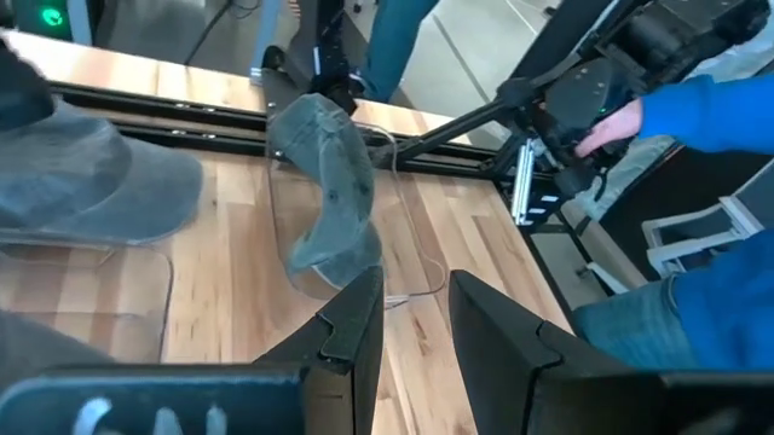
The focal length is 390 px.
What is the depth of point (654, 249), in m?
1.630
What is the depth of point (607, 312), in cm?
59.8
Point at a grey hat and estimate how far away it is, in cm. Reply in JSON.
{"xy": [98, 186], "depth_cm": 37.7}
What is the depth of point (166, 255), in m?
0.416
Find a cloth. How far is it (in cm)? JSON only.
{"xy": [312, 132], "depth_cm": 39.2}
